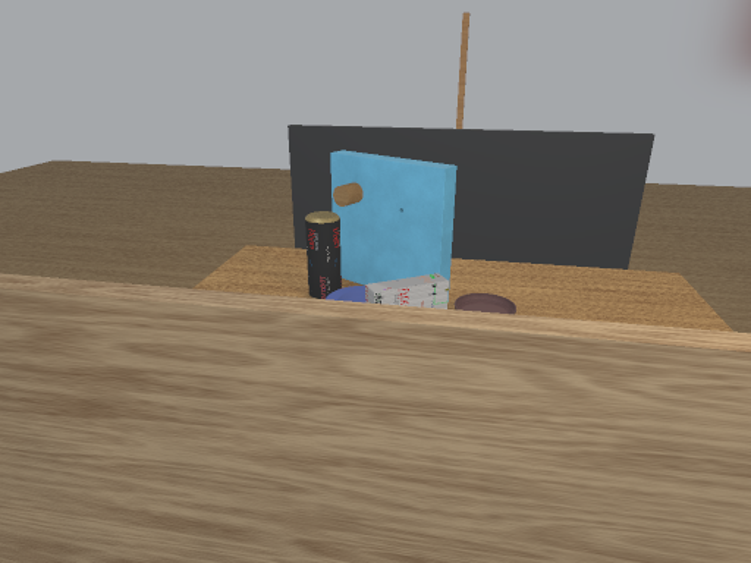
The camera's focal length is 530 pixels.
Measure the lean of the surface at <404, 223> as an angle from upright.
0°
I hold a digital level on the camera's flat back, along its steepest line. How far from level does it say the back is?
67°
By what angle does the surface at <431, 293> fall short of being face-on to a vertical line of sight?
90°
